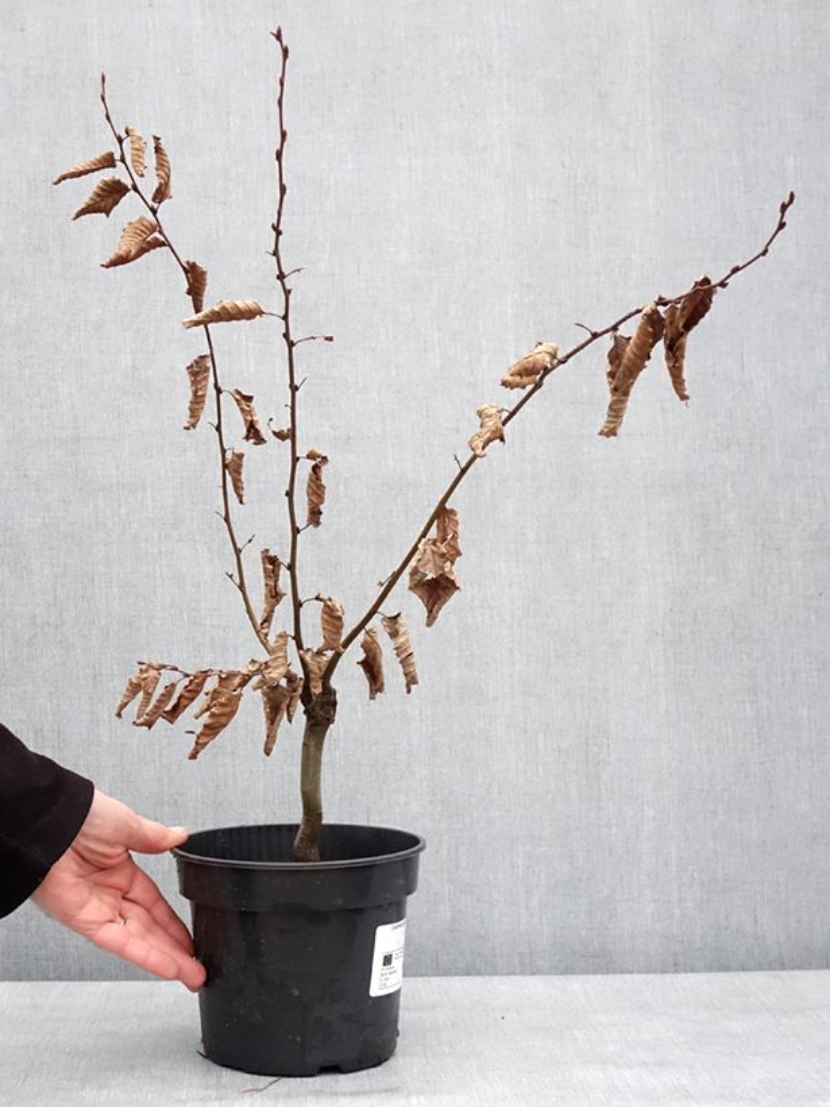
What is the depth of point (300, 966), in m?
1.073
